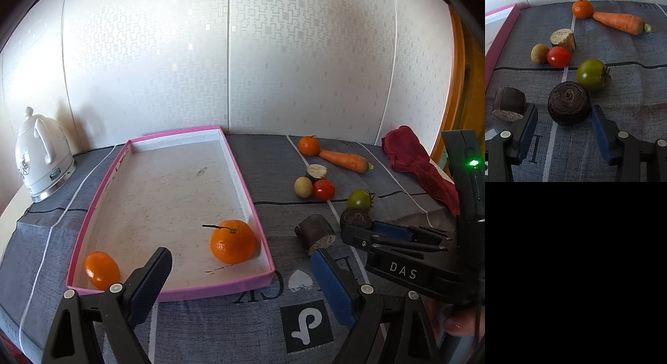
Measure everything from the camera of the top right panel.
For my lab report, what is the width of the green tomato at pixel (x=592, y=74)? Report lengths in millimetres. 32 mm
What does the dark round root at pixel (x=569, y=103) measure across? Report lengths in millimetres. 39 mm
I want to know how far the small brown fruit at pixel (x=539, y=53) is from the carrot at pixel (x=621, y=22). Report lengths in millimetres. 127 mm
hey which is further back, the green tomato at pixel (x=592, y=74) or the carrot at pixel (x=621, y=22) the carrot
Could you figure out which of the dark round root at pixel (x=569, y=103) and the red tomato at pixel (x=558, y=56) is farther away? the red tomato
